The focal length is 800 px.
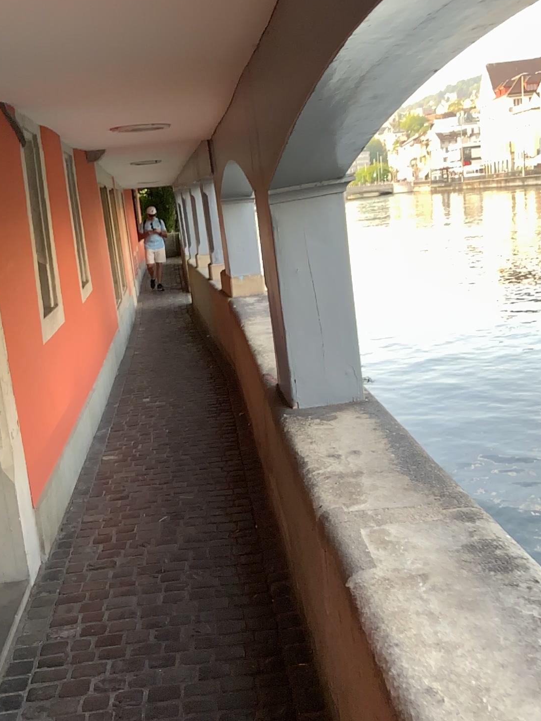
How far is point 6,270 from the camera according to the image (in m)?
3.40

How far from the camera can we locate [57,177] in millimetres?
4749

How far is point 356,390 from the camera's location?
318 cm

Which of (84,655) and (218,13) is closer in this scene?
(218,13)

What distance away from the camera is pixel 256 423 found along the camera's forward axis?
4.41 meters

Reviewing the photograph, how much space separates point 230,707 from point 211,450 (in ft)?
8.50

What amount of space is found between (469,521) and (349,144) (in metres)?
1.20

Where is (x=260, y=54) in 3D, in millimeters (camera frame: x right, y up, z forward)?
(-34, 969, 2550)

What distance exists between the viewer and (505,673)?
1.36m

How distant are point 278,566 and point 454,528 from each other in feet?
4.65

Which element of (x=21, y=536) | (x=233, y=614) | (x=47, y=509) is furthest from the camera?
(x=47, y=509)

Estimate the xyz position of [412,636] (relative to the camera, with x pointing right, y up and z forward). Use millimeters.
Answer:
(268, -521, 1501)

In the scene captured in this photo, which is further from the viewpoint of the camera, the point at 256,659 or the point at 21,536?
the point at 21,536

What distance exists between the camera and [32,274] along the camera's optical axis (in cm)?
384

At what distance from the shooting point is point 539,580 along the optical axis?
1.68m

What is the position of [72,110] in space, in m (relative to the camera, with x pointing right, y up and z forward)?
(-0.99, 1.26, 4.02)

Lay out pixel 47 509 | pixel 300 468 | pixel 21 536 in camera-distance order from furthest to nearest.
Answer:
1. pixel 47 509
2. pixel 21 536
3. pixel 300 468

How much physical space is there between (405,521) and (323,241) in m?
1.35

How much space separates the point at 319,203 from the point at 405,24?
5.56 ft

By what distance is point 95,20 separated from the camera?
213 centimetres

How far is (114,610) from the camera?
2.96 meters

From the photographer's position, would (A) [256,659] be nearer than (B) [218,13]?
No

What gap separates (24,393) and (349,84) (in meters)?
2.22
